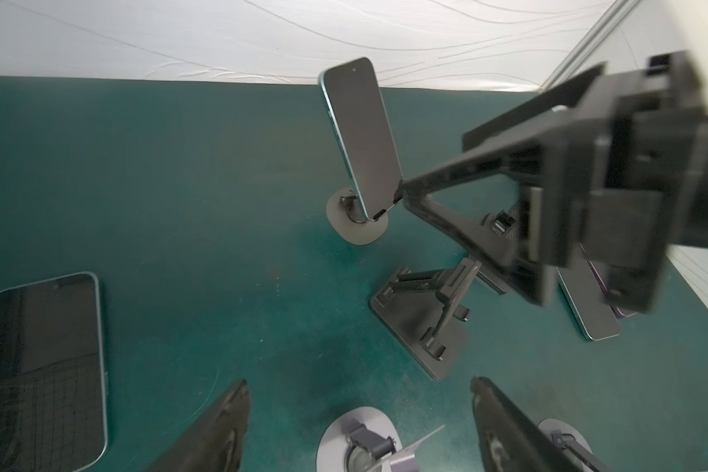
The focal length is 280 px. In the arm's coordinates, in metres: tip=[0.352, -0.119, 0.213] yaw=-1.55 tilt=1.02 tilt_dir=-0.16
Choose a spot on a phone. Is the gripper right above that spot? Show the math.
Phone: pixel (361, 136)
Going straight down, the gripper lands at: (297, 408)
Offset right in the picture ~ 0.031 m
Offset up in the picture ~ 0.223 m
Picture right, in the arm's axes = (cos(yaw), sin(yaw)) = (cos(-1.55), sin(-1.55)) = (0.021, -1.000)
Picture up, in the arm's axes = (-sin(yaw), cos(yaw)) = (1.000, 0.021)
Move = offset right * picture right + offset up * picture up = 0.031 * (0.021, -1.000) + 0.223 * (1.000, 0.021) = (0.224, -0.026) m
Target = tip + move = (0.352, -0.119) + (0.224, -0.026) = (0.576, -0.145) m
Distance to move = sqrt(0.224**2 + (-0.026)**2) = 0.226 m
Lined up (within 0.02 m)? 0.226 >= 0.02, so no
